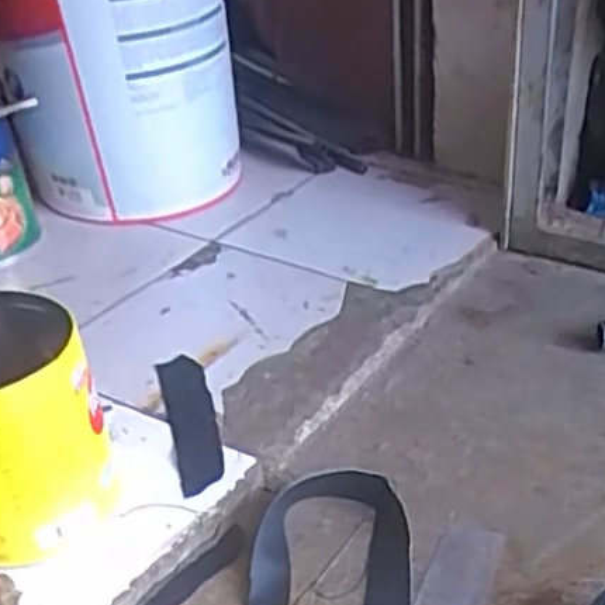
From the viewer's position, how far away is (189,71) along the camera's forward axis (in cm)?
109.0

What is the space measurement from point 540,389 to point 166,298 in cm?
42.0

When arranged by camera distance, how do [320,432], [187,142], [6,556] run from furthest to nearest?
1. [187,142]
2. [320,432]
3. [6,556]

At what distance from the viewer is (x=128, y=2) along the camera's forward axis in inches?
39.65

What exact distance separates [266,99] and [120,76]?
375mm

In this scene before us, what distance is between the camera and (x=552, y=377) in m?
0.84

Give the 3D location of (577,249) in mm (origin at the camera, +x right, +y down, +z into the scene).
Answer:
(322, -61, 1006)

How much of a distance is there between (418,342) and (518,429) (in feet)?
0.55

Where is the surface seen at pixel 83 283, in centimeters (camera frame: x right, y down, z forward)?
(-24.6, -1.4, 105.4)

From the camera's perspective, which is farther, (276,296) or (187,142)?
(187,142)

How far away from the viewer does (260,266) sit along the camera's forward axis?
1.04 m

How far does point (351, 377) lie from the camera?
84.9 centimetres

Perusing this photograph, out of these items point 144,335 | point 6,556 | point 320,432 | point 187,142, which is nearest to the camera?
point 6,556

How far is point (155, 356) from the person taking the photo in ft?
2.93

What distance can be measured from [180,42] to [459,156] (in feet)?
1.26

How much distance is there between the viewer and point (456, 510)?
2.244 feet

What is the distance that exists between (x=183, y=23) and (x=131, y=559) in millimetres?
631

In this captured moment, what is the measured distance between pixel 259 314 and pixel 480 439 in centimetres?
29.8

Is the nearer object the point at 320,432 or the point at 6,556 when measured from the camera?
the point at 6,556

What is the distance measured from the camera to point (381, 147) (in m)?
1.26

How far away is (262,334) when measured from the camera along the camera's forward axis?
36.21 inches

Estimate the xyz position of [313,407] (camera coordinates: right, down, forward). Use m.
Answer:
(0.010, 0.098, 0.802)
